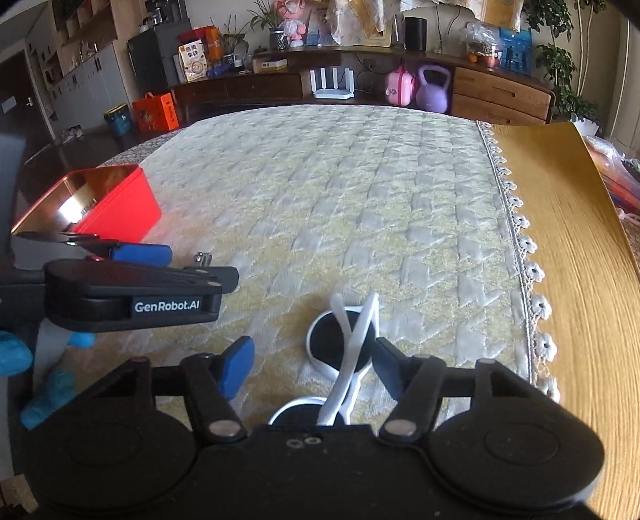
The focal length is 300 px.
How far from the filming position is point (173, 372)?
8.4 cm

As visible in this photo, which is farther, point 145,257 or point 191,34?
point 191,34

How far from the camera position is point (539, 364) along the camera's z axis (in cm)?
14.5

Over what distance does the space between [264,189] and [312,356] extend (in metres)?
0.194

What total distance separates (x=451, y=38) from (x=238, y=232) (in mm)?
1777

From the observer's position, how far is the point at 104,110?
2306mm

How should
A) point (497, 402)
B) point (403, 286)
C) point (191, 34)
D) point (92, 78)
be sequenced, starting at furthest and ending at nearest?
point (92, 78) > point (191, 34) > point (403, 286) > point (497, 402)

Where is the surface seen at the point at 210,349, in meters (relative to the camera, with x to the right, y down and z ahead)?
(-0.066, 0.049, 0.179)

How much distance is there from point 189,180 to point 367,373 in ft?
1.003

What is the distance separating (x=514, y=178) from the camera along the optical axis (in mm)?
290

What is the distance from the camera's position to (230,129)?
43.6 cm

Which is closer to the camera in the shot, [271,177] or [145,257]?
[145,257]

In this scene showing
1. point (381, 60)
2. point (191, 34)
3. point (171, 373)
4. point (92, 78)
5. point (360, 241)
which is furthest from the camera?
point (92, 78)

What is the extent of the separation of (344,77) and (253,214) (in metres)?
1.664

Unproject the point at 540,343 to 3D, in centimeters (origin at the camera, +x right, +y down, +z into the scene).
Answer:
(15.2, 4.7, 15.4)

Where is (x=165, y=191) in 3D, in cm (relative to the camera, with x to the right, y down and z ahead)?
(-18.2, -10.1, 32.4)

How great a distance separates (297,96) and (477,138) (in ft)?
4.885

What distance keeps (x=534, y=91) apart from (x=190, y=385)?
1.602 m

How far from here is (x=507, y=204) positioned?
0.255 metres

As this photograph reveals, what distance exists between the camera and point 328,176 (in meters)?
0.305

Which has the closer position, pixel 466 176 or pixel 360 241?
pixel 360 241

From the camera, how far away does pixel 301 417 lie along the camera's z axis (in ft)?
0.443

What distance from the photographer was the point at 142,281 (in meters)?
0.110
